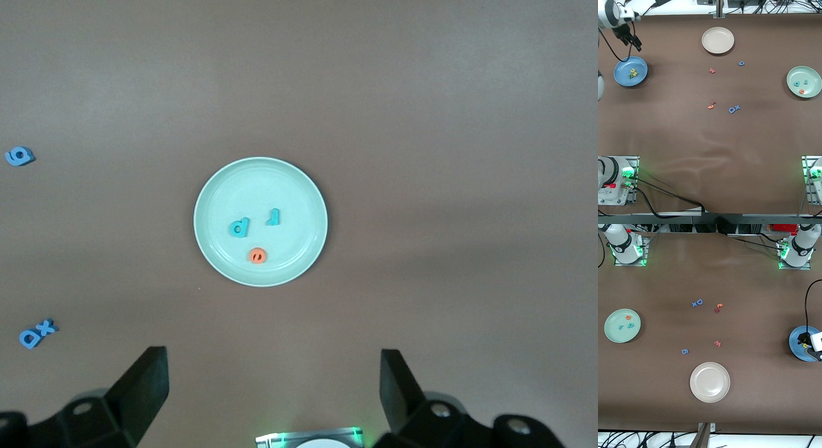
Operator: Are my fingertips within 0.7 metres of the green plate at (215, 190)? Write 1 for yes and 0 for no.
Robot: 1
